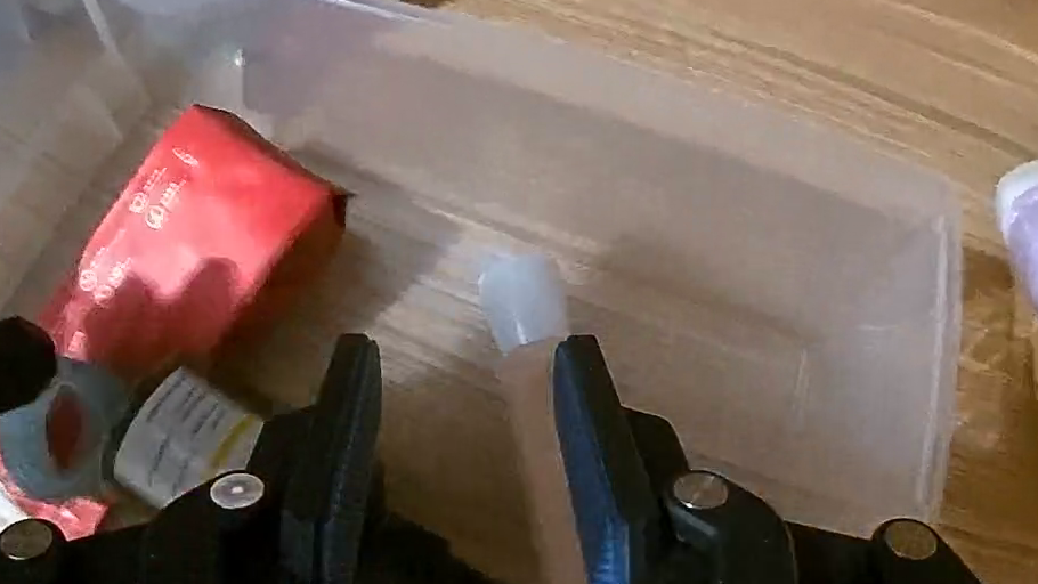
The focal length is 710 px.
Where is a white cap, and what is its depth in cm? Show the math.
Location: (520, 285)
Edges: (511, 254), (535, 342)
Apparent size = √((535 − 511)² + (342 − 254)²) = 91 px
Actual size ≈ 2.4 cm
Depth = focal length × actual size ÷ apparent size = 710 × 2.4 ÷ 91 = 18.7 cm
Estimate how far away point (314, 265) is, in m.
0.190
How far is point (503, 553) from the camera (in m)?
0.157
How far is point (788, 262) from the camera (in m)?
0.163
